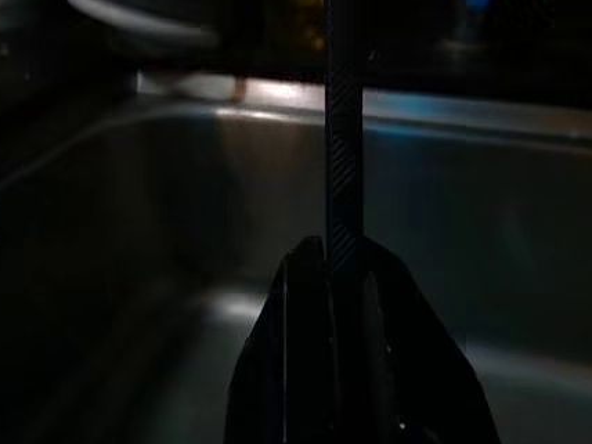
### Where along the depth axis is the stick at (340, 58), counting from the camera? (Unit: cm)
About 9.0 cm from the camera.

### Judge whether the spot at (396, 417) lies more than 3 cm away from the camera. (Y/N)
Y.

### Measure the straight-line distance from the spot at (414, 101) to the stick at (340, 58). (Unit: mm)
approx 295 mm

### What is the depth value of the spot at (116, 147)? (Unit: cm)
Around 40.2 cm.

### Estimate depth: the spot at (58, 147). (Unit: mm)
That's 371 mm.

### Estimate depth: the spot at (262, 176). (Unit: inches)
Estimated at 16.4 in.

